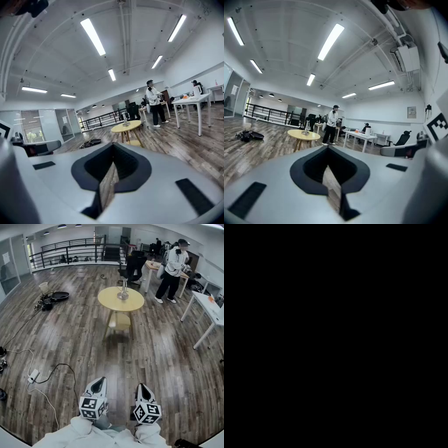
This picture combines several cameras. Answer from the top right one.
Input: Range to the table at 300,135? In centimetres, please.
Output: around 95.4 centimetres
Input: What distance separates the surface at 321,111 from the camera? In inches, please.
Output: around 257.7 inches
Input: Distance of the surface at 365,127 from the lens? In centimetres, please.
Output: around 394.6 centimetres
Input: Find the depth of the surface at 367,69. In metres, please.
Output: around 2.671 metres
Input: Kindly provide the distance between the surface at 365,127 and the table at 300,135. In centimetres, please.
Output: around 386.2 centimetres
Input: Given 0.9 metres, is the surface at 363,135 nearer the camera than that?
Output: no
